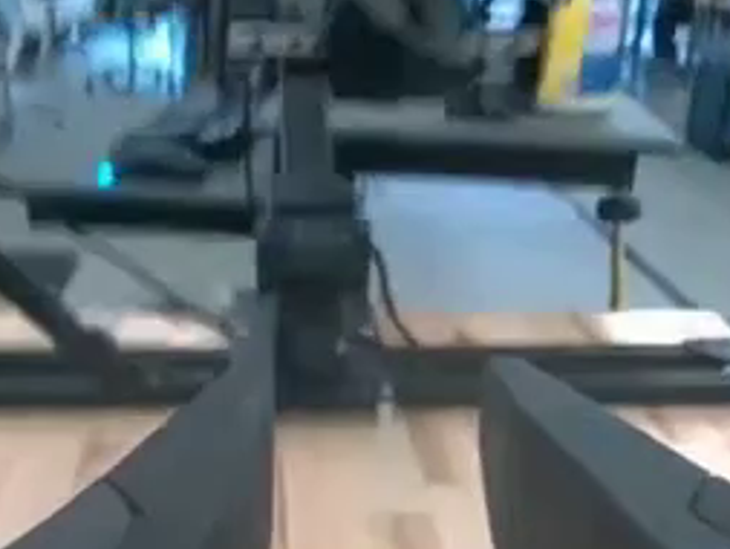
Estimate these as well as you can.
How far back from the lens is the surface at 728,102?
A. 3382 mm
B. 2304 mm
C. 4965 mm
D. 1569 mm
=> C. 4965 mm
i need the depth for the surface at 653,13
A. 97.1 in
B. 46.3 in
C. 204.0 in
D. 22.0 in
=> C. 204.0 in
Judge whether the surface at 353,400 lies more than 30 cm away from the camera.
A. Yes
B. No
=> A. Yes
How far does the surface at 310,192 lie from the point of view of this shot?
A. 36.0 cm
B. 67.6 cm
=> B. 67.6 cm
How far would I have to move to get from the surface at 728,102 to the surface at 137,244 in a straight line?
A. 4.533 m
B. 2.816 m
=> A. 4.533 m
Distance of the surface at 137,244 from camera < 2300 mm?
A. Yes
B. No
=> A. Yes
